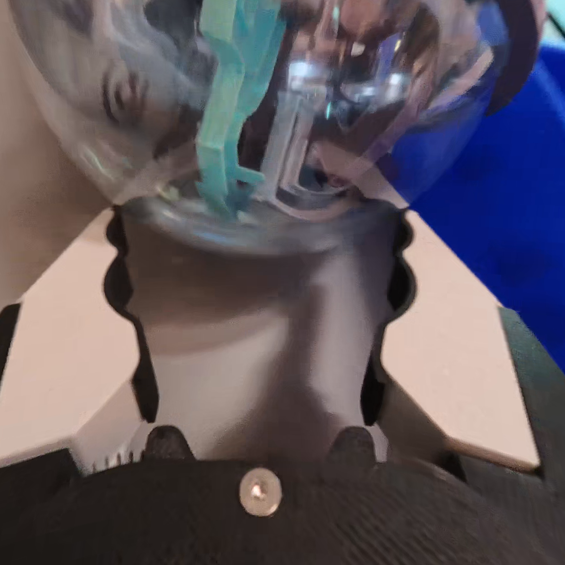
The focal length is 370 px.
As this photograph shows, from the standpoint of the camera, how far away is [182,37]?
6.6 centimetres

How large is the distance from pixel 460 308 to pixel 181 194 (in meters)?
0.075

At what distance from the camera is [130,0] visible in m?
0.063

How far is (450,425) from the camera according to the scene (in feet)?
0.220

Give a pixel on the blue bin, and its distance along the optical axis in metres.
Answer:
(556, 224), 0.126 metres

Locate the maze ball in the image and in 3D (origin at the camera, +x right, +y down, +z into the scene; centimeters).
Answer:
[248, 26], at (-0.7, -4.9, 6.4)

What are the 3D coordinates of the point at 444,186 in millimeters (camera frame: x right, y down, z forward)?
(79, -49, 181)

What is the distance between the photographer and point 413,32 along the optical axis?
0.224ft

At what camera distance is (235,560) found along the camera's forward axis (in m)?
0.048

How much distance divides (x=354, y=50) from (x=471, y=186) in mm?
117

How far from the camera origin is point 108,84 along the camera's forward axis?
0.248 ft

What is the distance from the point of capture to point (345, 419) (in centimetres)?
16.7

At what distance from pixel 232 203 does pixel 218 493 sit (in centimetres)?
6.7

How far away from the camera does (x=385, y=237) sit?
0.688 feet

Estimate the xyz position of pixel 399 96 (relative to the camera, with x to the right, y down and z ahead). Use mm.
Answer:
(26, -42, 79)
